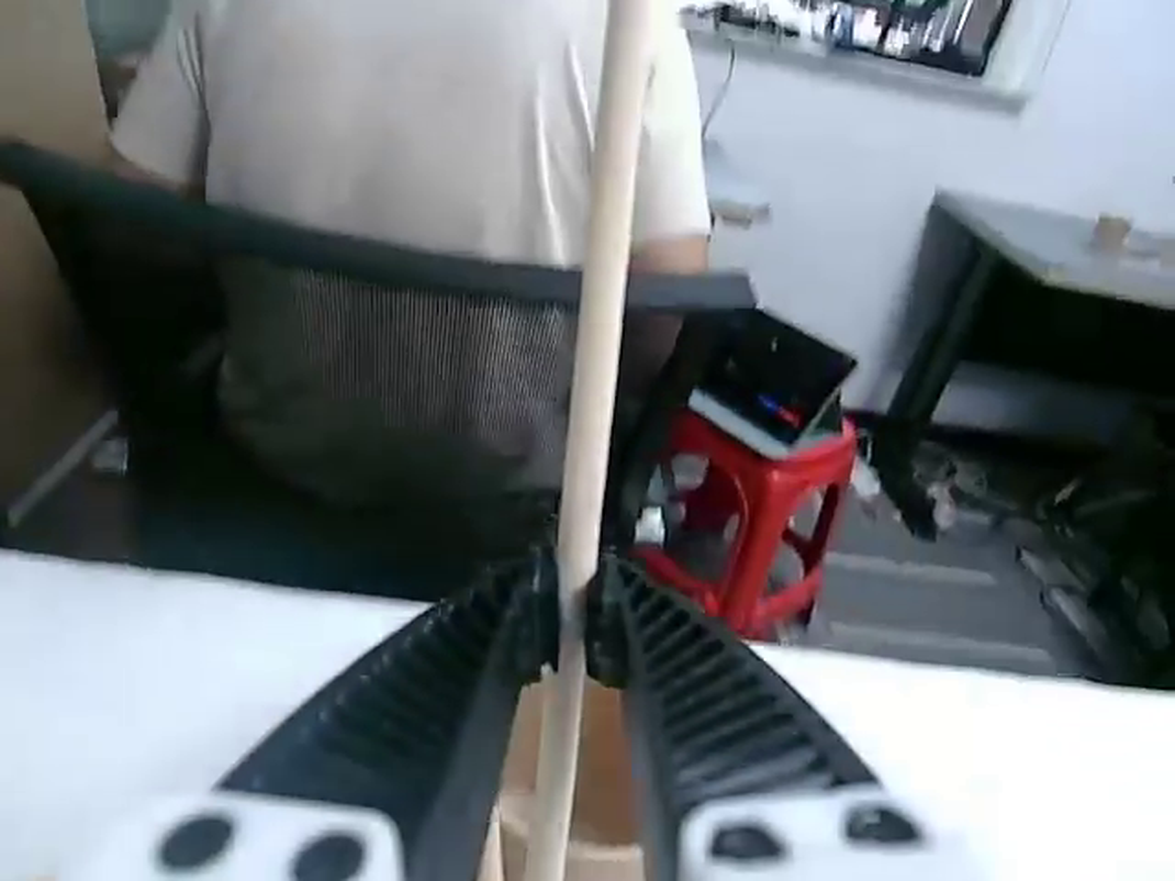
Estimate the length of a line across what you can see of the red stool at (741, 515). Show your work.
Real span: about 27.6 cm
Edges: (683, 500), (828, 538)
Span in pixels = sqrt((828 - 683)^2 + (538 - 500)^2) = 150 px
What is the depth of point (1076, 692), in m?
0.494
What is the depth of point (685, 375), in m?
0.656
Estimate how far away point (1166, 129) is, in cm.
188.9
